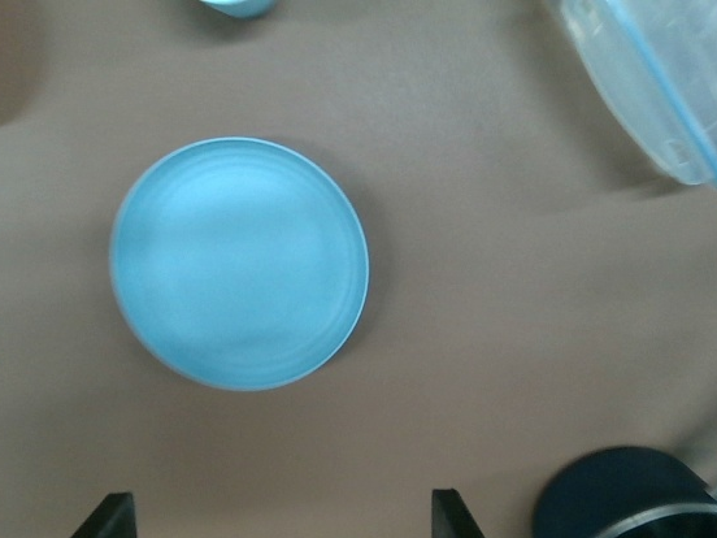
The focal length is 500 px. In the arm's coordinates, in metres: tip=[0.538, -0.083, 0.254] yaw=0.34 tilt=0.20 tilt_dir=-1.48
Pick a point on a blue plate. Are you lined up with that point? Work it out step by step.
Blue plate: pixel (239, 260)
Going straight down, the gripper lands at: (317, 290)
Gap right in the image ≈ -0.062 m
Gap up in the image ≈ 0.025 m
Image right, in the arm's axes = (cos(yaw), sin(yaw)) = (cos(0.34), sin(0.34)) = (0.943, 0.333)
Image up, in the arm's axes = (-sin(yaw), cos(yaw)) = (-0.333, 0.943)
Move = gap right * image right + gap up * image up = -0.062 * (0.943, 0.333) + 0.025 * (-0.333, 0.943) = (-0.067, 0.003) m
Goal = tip + move = (0.538, -0.083) + (-0.067, 0.003) = (0.471, -0.080) m
Distance to move = sqrt((-0.067)^2 + 0.003^2) = 0.067 m
Lined up (within 0.02 m)? 0.067 >= 0.02, so no
